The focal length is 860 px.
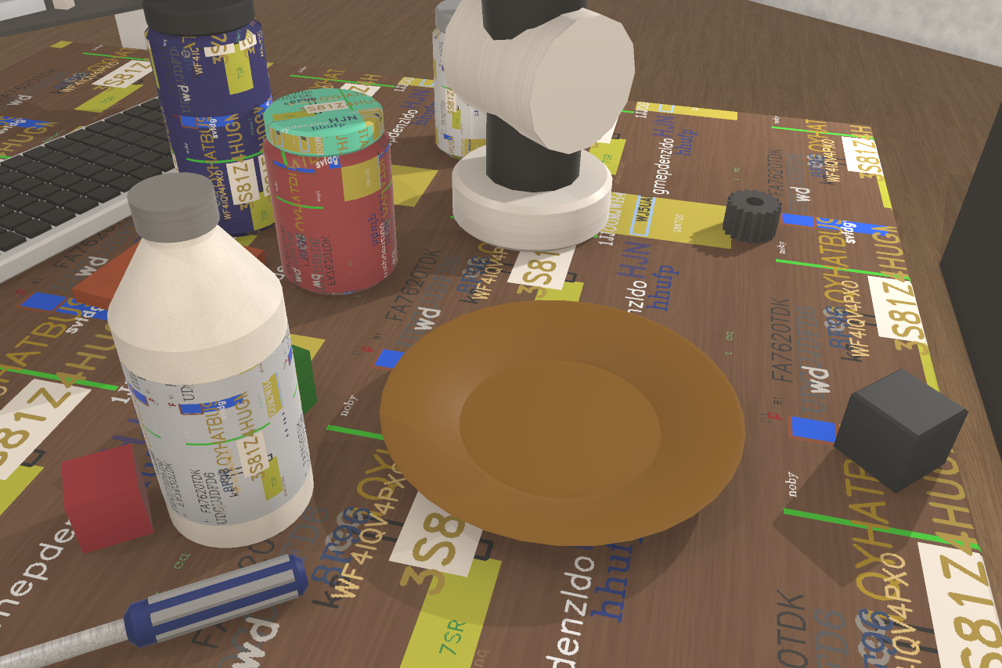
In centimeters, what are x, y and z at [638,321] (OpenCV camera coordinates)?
(7.9, -0.7, 49.6)

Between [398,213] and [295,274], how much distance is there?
0.386 feet

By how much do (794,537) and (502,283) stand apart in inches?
9.64

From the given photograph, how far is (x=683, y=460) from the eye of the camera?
16.40 inches

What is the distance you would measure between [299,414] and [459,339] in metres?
0.128

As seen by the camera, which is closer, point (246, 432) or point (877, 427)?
point (246, 432)

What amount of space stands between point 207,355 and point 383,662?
0.453 ft

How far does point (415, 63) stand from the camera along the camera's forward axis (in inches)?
117.81

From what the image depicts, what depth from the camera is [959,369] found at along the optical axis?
168.5 cm

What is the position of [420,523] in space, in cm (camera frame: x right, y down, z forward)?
(-3.7, 8.7, 39.6)

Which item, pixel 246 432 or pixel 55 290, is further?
pixel 55 290

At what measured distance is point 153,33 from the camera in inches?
20.49

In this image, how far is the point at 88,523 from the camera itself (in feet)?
1.216

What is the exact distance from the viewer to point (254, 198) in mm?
580

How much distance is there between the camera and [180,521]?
0.381 meters

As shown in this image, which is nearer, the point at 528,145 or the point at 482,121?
the point at 528,145

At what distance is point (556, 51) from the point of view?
1.659 feet
